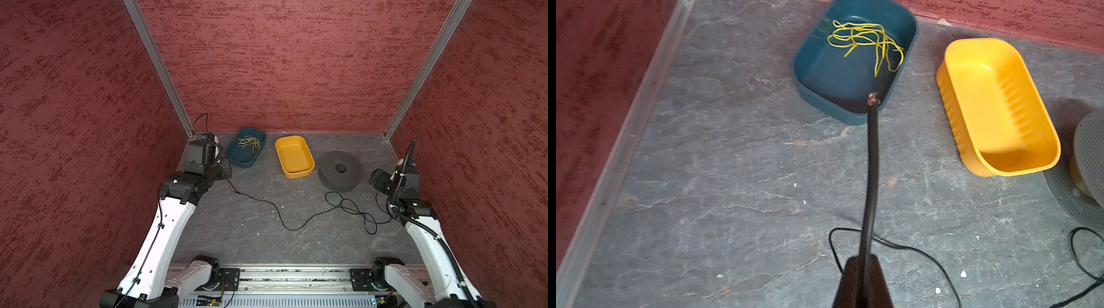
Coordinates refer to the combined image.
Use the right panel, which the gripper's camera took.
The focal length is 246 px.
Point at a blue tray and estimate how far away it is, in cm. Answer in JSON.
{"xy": [836, 111], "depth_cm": 38.6}
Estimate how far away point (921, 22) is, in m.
0.547
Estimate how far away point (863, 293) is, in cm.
7.3
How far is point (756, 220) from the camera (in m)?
0.358
